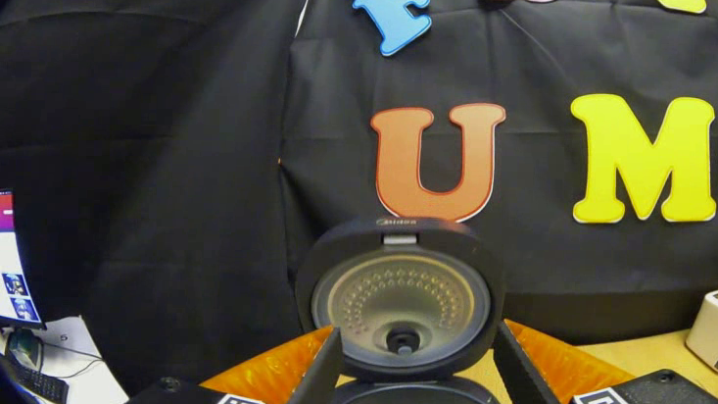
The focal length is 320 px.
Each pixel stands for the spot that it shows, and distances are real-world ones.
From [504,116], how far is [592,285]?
43.6 centimetres

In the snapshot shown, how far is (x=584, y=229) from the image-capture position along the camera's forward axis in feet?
1.56

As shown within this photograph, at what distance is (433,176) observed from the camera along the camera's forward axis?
626 millimetres

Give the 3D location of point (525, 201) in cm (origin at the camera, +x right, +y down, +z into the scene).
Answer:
(31.8, 0.0, 53.6)

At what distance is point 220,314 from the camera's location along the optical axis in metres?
0.70

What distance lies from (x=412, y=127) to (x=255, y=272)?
22.12 inches

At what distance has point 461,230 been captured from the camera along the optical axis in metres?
0.24

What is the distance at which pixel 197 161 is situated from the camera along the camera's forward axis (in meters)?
0.68

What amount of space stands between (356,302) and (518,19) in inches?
27.41

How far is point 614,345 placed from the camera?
1.492 feet

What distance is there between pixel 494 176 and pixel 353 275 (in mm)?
423

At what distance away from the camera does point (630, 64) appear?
1.214 feet

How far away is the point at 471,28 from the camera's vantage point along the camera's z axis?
0.57m

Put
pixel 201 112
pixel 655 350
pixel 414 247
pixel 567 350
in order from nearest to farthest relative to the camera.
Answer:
pixel 567 350, pixel 414 247, pixel 655 350, pixel 201 112

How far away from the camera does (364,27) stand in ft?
2.43

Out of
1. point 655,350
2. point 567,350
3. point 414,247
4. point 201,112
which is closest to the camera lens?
point 567,350

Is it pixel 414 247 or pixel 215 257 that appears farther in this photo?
pixel 215 257

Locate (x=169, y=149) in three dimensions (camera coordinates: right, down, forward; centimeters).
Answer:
(-45.7, -13.4, 63.1)

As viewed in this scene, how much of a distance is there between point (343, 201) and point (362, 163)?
10.9cm

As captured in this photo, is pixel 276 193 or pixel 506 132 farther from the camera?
pixel 276 193

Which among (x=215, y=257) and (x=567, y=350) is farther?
(x=215, y=257)

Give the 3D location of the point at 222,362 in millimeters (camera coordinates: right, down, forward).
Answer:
(-397, 482, 684)

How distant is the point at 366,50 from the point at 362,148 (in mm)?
315
